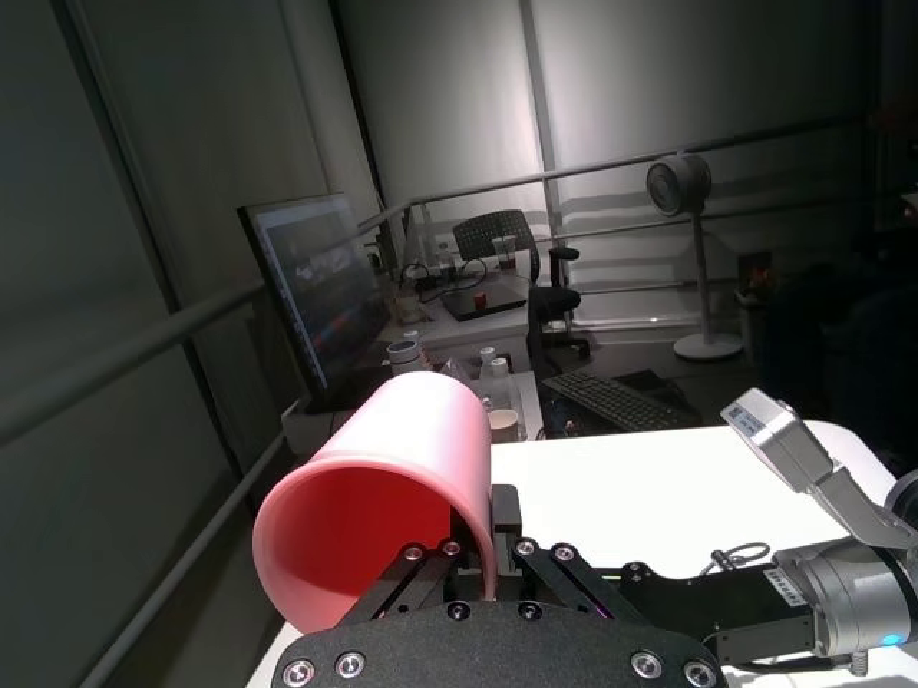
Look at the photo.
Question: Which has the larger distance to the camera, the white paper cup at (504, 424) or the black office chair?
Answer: the black office chair

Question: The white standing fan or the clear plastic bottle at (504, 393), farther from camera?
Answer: the white standing fan

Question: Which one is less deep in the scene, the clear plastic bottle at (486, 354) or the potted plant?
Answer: the clear plastic bottle

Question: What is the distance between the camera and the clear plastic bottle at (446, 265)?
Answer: 88.6 inches

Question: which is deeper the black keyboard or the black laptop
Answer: the black laptop

